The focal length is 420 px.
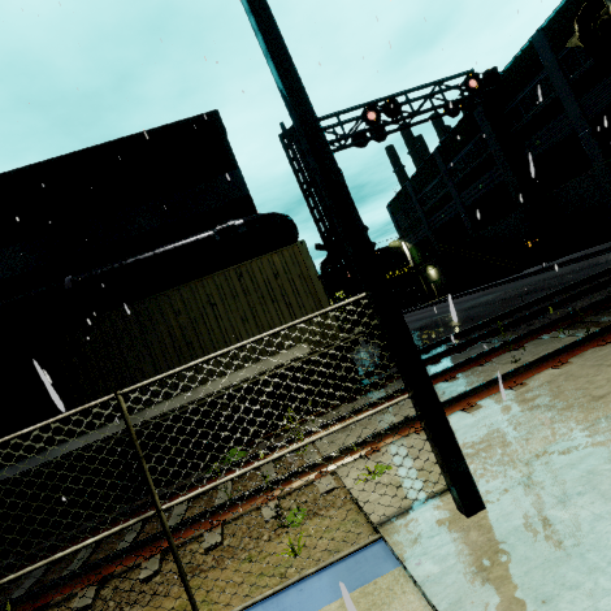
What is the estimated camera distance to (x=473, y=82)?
48.9 ft

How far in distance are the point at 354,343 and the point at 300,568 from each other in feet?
22.4

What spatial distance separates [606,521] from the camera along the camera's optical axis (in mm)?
2683

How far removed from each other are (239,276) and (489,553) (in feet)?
27.0

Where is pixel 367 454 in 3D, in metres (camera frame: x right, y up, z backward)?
(0.83, -2.00, -5.65)

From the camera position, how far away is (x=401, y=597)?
116 inches

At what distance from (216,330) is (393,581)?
7526 millimetres

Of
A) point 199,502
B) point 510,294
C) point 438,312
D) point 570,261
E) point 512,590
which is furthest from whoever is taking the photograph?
point 438,312

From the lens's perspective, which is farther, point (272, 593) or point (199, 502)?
point (199, 502)

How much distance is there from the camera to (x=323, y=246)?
14.9 m

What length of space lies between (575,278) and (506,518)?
18447mm

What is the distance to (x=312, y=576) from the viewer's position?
11.9ft

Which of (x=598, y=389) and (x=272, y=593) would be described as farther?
(x=598, y=389)

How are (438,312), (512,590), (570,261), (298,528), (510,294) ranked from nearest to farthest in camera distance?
(512,590) → (298,528) → (510,294) → (570,261) → (438,312)

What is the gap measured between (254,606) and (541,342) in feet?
23.0

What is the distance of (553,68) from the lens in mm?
27430

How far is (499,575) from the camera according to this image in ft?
8.57

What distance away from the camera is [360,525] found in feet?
14.0

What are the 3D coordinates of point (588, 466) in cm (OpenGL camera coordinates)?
(228, -129, -337)

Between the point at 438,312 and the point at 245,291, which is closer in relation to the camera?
the point at 245,291

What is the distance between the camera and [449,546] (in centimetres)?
309

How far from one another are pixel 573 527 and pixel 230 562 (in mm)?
3484

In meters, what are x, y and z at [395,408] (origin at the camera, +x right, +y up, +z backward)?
(1.65, -1.89, -7.65)
